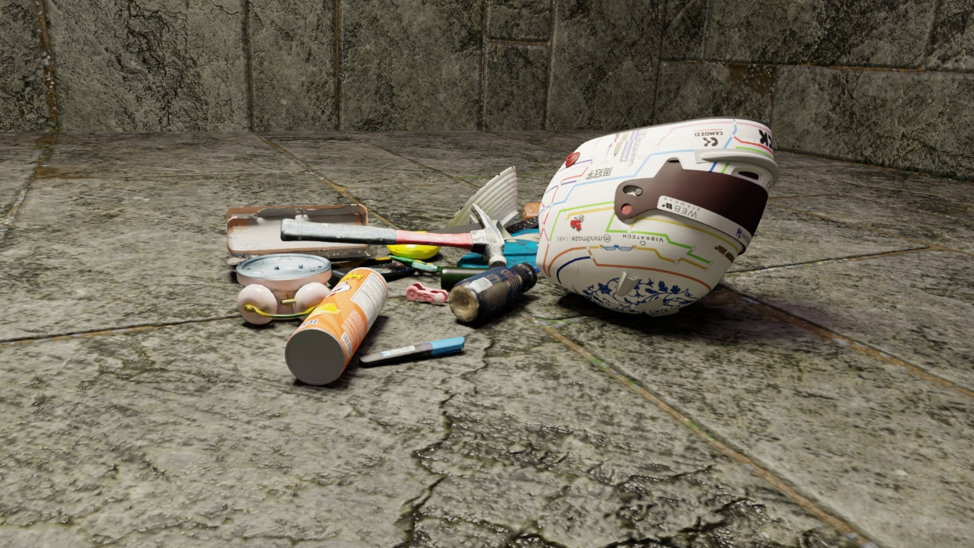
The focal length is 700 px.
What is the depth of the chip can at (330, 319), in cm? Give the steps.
Edge pixels: (374, 270), (298, 379)
Real size parallel to the image plane ≈ 15.1 cm
Size in the image = √((374 - 298)² + (379 - 270)²) = 133 px
Distance from the camera = focal length × real size / size in the image = 700 × 15.1 / 133 = 79.5 cm
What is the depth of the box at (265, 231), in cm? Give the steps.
Edge pixels: (226, 228), (368, 223)
Real size parallel to the image plane ≈ 21.5 cm
Size in the image = √((368 - 226)² + (228 - 223)²) = 142 px
Distance from the camera = focal length × real size / size in the image = 700 × 21.5 / 142 = 106.0 cm
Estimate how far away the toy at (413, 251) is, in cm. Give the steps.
Edge pixels: (386, 247), (439, 249)
Real size parallel to the image plane ≈ 8.8 cm
Size in the image = √((439 - 386)² + (249 - 247)²) = 53 px
Distance from the camera = focal length × real size / size in the image = 700 × 8.8 / 53 = 116.2 cm
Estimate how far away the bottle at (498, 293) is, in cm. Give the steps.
Edge pixels: (451, 312), (534, 267)
Real size parallel to the image plane ≈ 12.5 cm
Size in the image = √((534 - 451)² + (312 - 267)²) = 94 px
Distance from the camera = focal length × real size / size in the image = 700 × 12.5 / 94 = 93.1 cm
